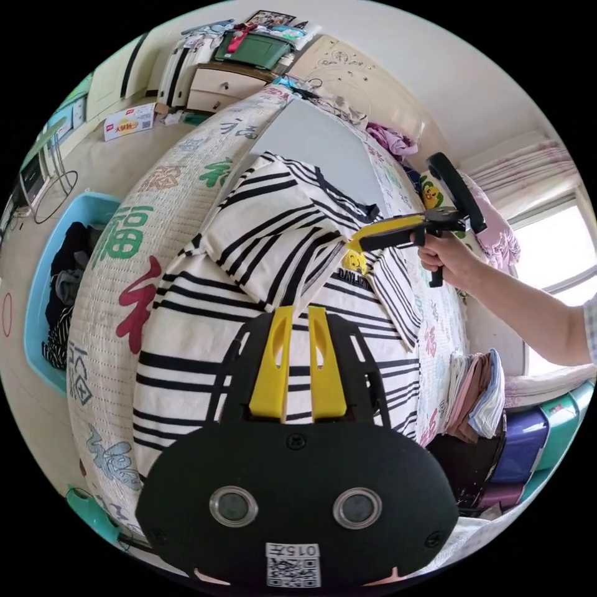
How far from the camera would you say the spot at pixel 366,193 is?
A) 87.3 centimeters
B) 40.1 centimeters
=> B
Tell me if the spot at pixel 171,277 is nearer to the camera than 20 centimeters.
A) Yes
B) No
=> A
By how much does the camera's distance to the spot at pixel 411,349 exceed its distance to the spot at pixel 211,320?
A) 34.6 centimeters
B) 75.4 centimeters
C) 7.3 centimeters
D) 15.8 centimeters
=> D
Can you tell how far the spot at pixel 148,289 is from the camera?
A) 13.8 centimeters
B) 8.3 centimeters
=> A
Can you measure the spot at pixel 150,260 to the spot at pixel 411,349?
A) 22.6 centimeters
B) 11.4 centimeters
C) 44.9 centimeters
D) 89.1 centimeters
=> C
